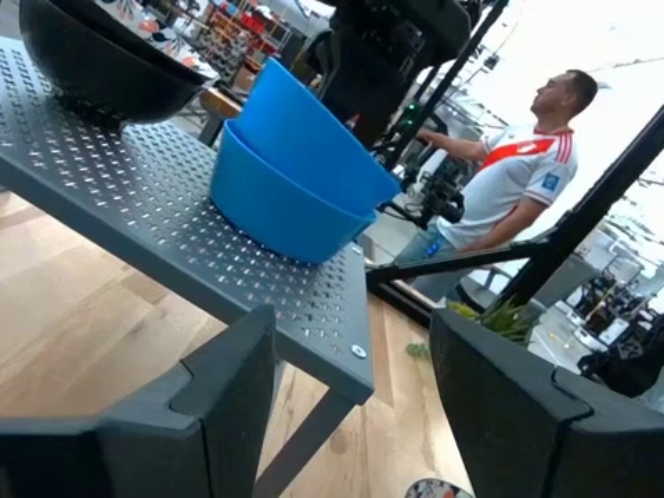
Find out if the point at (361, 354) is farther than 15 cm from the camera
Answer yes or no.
Yes.
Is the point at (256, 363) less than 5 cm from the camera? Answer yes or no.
No.
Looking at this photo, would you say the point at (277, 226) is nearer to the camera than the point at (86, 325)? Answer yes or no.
Yes.
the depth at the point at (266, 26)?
Approx. 274.2 cm.
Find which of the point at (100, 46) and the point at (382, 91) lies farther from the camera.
The point at (382, 91).
